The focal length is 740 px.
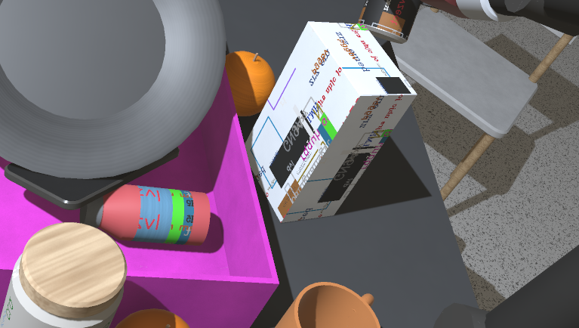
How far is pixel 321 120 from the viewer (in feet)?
2.192

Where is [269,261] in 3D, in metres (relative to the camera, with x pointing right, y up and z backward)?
(-0.016, -0.078, -0.589)

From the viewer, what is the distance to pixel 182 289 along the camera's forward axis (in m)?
0.552

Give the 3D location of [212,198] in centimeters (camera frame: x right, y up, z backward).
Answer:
(-7.5, -3.3, -71.4)

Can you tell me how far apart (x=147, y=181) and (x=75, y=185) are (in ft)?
0.366

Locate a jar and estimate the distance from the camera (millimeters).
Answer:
(63,290), 410 millimeters

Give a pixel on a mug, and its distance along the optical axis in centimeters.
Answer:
(327, 321), 61.1 centimeters

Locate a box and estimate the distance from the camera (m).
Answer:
(325, 119), 0.663 m

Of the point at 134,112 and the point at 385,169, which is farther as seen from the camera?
the point at 385,169

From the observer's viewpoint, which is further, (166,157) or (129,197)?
(166,157)

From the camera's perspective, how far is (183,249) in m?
0.656

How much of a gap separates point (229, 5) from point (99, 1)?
35.4 centimetres

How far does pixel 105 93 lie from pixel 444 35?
1.792 m

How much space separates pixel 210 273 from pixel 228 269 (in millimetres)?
19

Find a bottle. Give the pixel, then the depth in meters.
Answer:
(151, 215), 0.612 meters

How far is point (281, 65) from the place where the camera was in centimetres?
92.7

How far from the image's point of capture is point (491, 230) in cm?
247.2

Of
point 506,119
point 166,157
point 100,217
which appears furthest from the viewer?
point 506,119

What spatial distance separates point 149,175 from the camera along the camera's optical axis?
0.700 meters

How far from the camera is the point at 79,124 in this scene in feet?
2.021

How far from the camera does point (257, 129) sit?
0.754m
